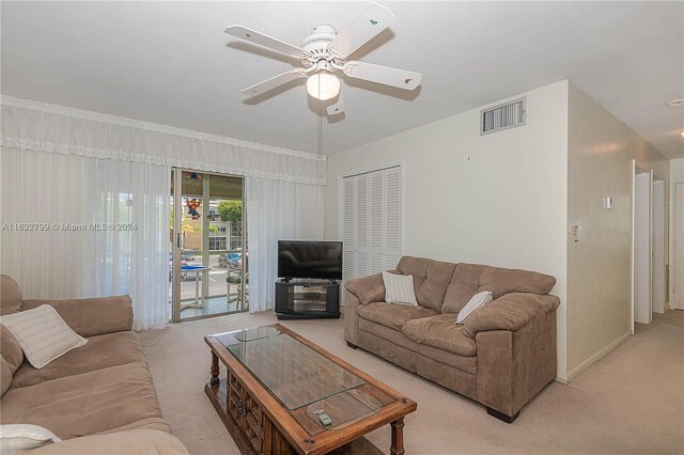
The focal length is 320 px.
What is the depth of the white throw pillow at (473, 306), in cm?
267.2
